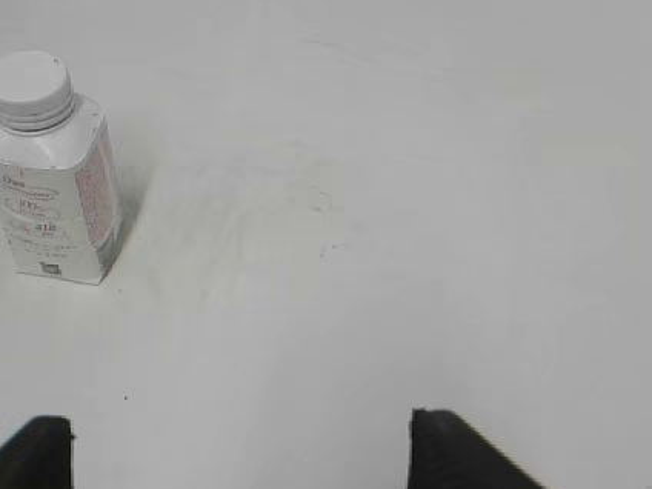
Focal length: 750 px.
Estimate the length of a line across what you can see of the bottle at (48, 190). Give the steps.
Physical size ≈ 12.5 cm
Opposite edges: (28, 51), (62, 278)
Size in pixels = √((62 - 28)² + (278 - 51)²) = 230 px
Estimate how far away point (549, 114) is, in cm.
52.2
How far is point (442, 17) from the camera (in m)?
0.590
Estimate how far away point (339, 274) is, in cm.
44.0
